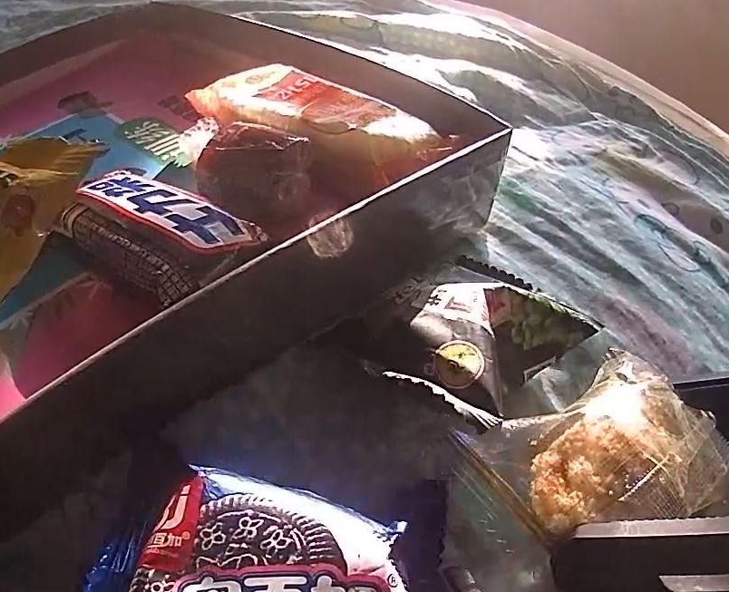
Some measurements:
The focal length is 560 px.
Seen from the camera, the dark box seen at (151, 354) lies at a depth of 10.2 cm.
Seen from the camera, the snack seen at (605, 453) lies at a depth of 10.4 cm.
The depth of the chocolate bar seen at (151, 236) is 13.1 cm.
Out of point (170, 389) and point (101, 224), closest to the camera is point (170, 389).
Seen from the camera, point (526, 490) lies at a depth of 10.6 cm.
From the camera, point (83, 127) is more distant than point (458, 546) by 10.6 cm.
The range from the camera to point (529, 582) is 10.8 cm.
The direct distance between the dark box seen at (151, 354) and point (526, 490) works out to 7.9 cm.
